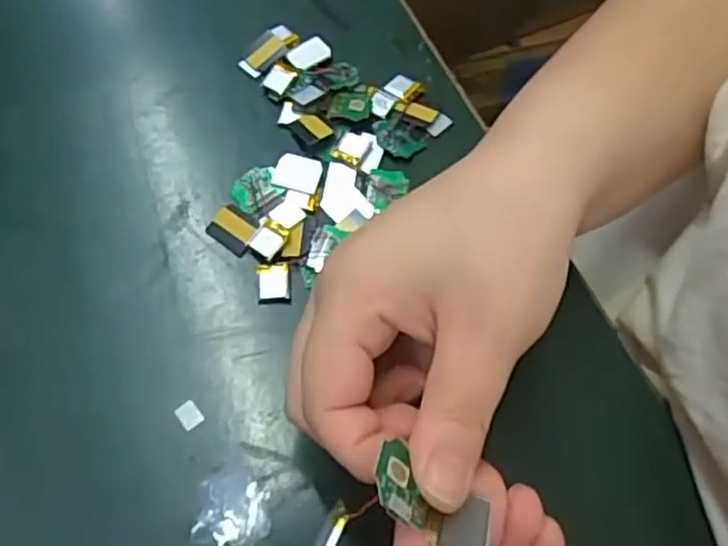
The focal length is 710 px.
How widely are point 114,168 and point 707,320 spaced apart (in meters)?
0.27

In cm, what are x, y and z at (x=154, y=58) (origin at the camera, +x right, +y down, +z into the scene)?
(-11.3, -11.6, 36.6)

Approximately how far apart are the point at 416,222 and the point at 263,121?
150 mm

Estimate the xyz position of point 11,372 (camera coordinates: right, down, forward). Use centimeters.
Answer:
(-14.8, 4.1, 29.7)

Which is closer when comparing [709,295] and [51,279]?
[709,295]

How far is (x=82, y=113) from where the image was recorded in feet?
1.16

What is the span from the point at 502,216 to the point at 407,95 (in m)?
0.15

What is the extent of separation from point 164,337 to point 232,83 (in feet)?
0.46

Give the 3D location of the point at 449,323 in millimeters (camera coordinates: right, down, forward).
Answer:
(25, 14, 219)

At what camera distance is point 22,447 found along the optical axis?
28.5 cm

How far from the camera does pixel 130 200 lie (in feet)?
1.10

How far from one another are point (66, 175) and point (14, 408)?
0.11m

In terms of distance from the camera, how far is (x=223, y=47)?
37.0 cm

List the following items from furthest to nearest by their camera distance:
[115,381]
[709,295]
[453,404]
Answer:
1. [115,381]
2. [709,295]
3. [453,404]

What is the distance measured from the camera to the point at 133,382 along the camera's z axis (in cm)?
29.7

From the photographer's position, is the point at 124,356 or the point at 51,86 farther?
the point at 51,86

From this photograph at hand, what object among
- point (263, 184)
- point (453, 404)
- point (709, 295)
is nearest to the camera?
point (453, 404)

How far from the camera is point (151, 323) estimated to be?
31.0 cm

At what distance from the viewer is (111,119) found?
0.35 m

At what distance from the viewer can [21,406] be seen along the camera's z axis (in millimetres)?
292

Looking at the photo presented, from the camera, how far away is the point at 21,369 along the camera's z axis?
0.979 feet

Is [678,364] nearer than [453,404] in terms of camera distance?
No

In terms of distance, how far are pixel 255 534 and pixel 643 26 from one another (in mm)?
251
